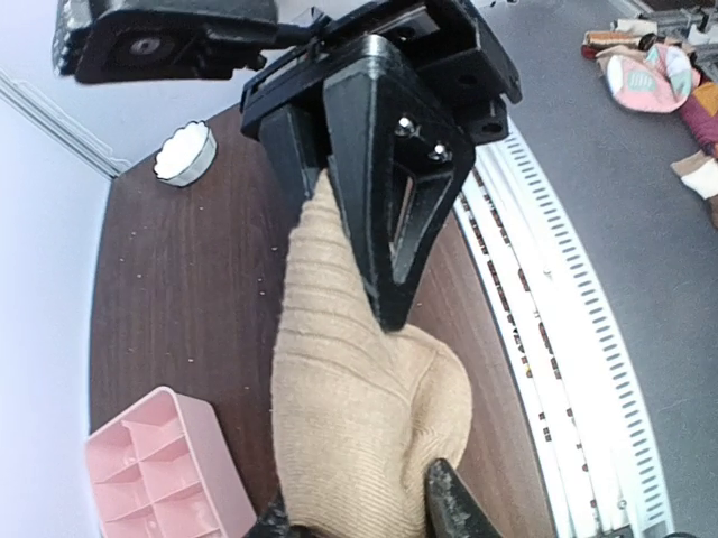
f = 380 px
Prompt: From the camera's point of view, which is nearer: pixel (357, 523) or pixel (193, 371)?
a: pixel (357, 523)
b: pixel (193, 371)
Response: a: pixel (357, 523)

Prompt: How far away from the viewer does pixel (135, 170) sit?
a: 0.16 m
b: 1.62 m
c: 0.35 m
d: 0.75 m
Response: d: 0.75 m

Prompt: Is pixel (631, 359) nearer to the camera than pixel (659, 50), or the other way round?
a: pixel (631, 359)
b: pixel (659, 50)
Response: a: pixel (631, 359)

